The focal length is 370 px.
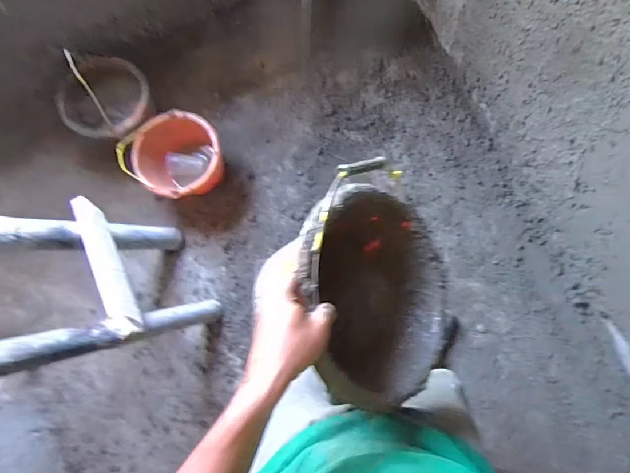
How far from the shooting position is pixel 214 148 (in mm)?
1244

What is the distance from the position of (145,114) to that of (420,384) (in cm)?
124.5

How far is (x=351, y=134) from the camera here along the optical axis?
1.376 meters

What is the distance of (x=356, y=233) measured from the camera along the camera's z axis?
2.126 ft

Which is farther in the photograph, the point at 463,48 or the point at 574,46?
the point at 463,48

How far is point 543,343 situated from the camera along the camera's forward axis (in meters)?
1.209

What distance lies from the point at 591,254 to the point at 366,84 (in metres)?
0.935

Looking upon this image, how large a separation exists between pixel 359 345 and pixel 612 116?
71.2 cm

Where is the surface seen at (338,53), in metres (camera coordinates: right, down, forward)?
(0.089, -0.664, 1.359)

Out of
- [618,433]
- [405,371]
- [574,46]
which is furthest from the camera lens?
[618,433]

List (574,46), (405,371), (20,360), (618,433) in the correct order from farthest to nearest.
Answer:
(618,433)
(20,360)
(574,46)
(405,371)

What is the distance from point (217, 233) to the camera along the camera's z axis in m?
1.403

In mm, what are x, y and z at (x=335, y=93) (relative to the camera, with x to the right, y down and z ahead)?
(80, -529, 1381)

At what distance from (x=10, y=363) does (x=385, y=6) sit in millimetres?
1457

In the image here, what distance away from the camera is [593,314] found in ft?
3.826

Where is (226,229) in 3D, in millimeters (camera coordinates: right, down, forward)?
(-315, -24, 1405)

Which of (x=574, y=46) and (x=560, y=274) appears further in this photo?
(x=560, y=274)

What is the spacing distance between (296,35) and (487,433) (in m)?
1.549

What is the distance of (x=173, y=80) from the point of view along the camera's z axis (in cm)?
142.1

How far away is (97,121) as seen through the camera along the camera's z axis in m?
1.420

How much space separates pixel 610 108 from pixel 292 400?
2.885ft

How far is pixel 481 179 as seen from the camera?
1293mm

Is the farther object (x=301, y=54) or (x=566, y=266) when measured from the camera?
(x=301, y=54)
